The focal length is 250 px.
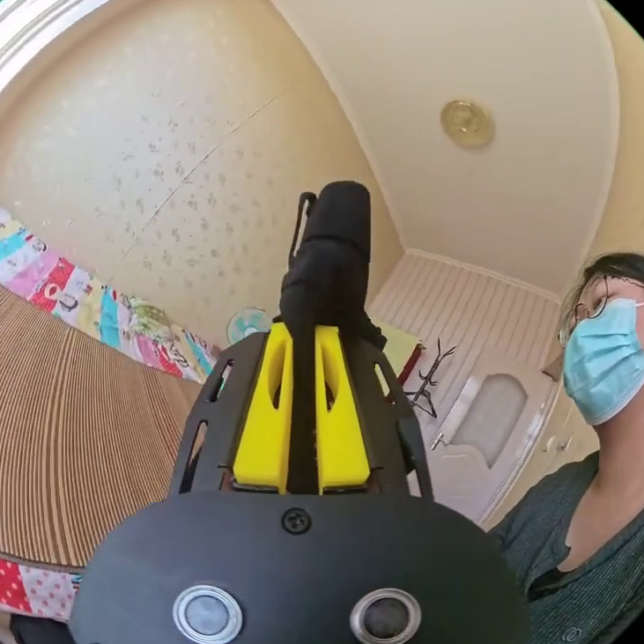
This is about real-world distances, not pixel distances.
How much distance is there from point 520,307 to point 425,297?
3.614 feet

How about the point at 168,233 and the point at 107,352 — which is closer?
the point at 107,352

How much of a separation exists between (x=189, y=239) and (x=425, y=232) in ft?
8.02

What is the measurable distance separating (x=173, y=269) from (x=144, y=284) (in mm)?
200

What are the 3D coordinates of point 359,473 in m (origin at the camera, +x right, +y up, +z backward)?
(0.011, -0.042, -0.061)

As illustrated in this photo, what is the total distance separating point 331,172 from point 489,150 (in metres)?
1.30

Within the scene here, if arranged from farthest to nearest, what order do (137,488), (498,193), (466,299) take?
(466,299) → (498,193) → (137,488)

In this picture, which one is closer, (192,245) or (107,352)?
(107,352)

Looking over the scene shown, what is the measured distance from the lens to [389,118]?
161.3 centimetres

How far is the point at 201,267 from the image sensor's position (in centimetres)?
148.6

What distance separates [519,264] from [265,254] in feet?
8.41

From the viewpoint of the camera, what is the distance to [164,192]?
1137 mm

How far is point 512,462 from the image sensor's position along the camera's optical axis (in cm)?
163.0

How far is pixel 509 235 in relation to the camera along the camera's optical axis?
6.367 feet

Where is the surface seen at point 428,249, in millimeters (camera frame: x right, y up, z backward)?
(1332, 898, -2874)

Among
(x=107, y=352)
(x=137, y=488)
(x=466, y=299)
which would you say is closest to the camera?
(x=137, y=488)

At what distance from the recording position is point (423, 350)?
245.9 cm

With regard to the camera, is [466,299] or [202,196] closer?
[202,196]

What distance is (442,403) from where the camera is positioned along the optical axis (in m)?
2.17

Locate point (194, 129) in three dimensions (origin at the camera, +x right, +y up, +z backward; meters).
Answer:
(-0.738, 1.148, -1.082)

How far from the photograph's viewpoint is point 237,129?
4.125 ft

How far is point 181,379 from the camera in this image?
96.3 cm

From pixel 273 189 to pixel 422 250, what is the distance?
2096 millimetres
